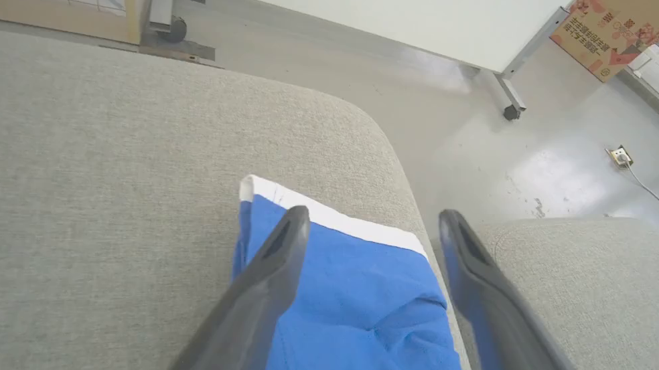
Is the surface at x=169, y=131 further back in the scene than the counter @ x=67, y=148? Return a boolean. True
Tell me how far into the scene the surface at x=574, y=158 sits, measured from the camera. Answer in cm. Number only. 118.3
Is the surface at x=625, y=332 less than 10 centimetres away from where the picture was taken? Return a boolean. False
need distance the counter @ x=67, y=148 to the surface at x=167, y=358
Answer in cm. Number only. 14.3
